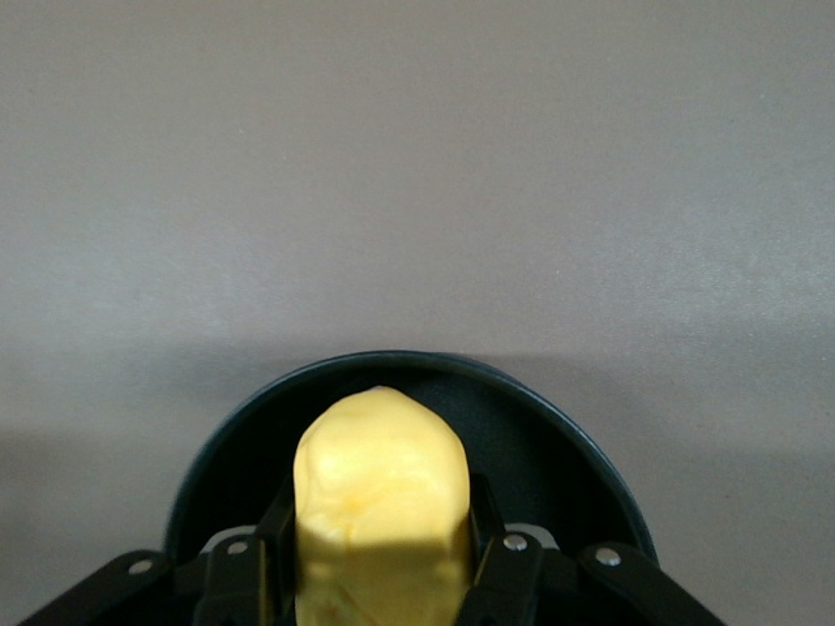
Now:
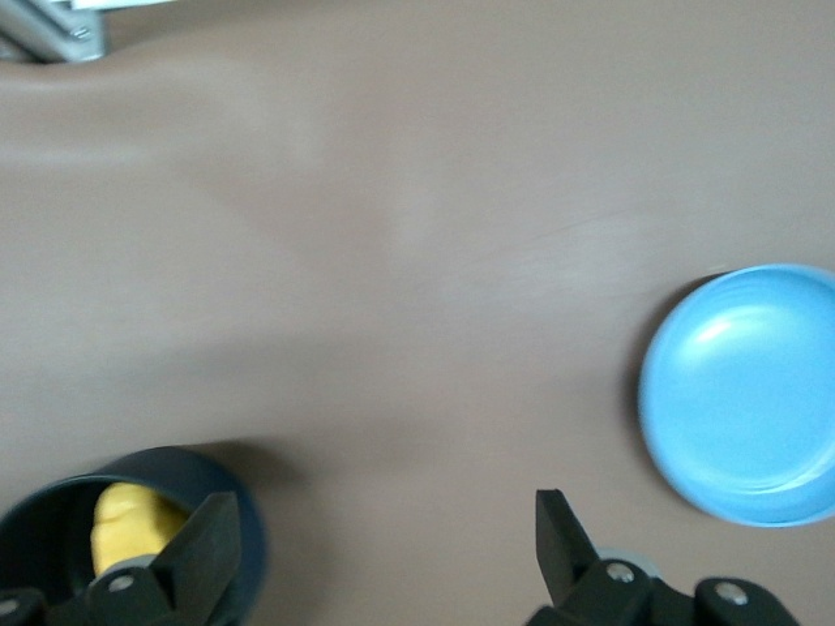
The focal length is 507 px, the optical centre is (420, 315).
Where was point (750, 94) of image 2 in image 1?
out of view
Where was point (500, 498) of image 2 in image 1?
out of view
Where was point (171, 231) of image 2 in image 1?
[495, 17]
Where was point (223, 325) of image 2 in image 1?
[562, 170]
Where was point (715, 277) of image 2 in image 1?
out of view
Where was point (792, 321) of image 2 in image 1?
out of view
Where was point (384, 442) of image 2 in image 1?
[817, 396]
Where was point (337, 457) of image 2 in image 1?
[728, 409]
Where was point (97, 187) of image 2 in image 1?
out of view
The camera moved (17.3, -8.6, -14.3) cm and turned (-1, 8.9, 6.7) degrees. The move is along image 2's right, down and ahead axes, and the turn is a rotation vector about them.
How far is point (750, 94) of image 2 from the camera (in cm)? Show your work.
In image 1: out of view, so can't triangulate
Depth by eye ≈ 39.5 cm
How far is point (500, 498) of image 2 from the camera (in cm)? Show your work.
In image 1: out of view, so can't triangulate
Depth by eye ≈ 39.6 cm
